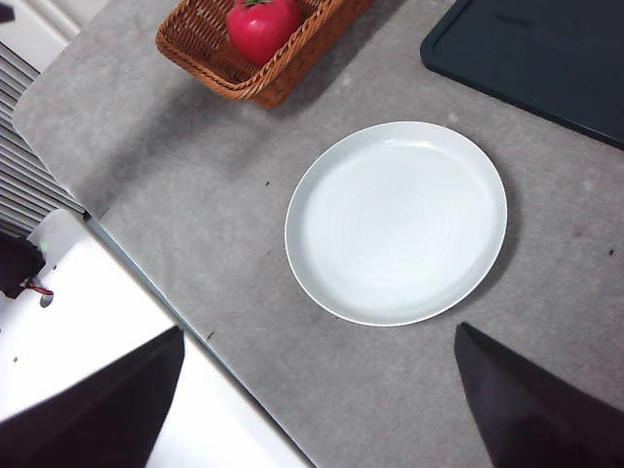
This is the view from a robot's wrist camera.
what's the real distance the point at (286,62) to the plate at (395,219)
(in centimetres) 18.8 centimeters
How much distance lies between the point at (365,397) and the point at (213,200), point to point in centimetres? 25.5 centimeters
Work out how much farther the point at (286,62) lies from the camera than the point at (365,397) does. (in centimetres) 9.1 centimeters
what is distance of the plate at (395,219) to the camera
(in centimetres) 38.0 centimeters
depth from camera for the point at (213,200)
(in centimetres) 47.1 centimeters
How far is the point at (307,386) from me, looking through this camera in centimetres? 35.7 centimeters
Estimate how far from the lens the point at (202,384) is. (in centimetres) 39.3 centimeters
What's the z-distance of the point at (487,62) from the camera in centimetres? 40.4 centimeters
